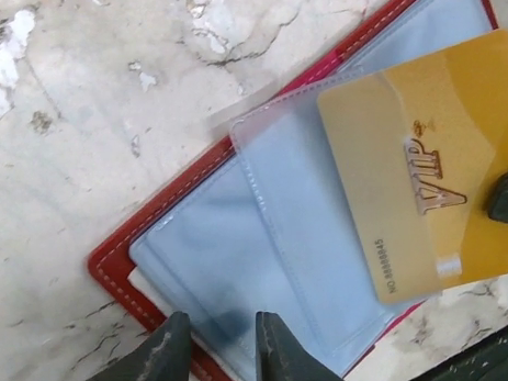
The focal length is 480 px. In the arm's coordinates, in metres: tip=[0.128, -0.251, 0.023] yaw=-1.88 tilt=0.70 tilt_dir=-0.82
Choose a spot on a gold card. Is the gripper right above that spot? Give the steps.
Gold card: at (422, 124)
Spot straight below the gripper: (217, 314)
Error right in the picture ≈ 0.060 m
Error up in the picture ≈ 0.060 m
Picture right, in the arm's axes = (cos(yaw), sin(yaw)) = (cos(-1.88), sin(-1.88)) = (-0.304, -0.953)
Picture up, in the arm's axes = (-sin(yaw), cos(yaw)) = (0.953, -0.304)
Move = error right · picture right + error up · picture up = 0.060 · (-0.304, -0.953) + 0.060 · (0.953, -0.304) = (0.039, -0.075) m
New position = tip + move = (0.128, -0.251) + (0.039, -0.075) = (0.167, -0.326) m
Distance to move = √(0.039² + (-0.075)²) = 0.085 m
Lined up (within 0.02 m)? 0.085 ≥ 0.02, so no
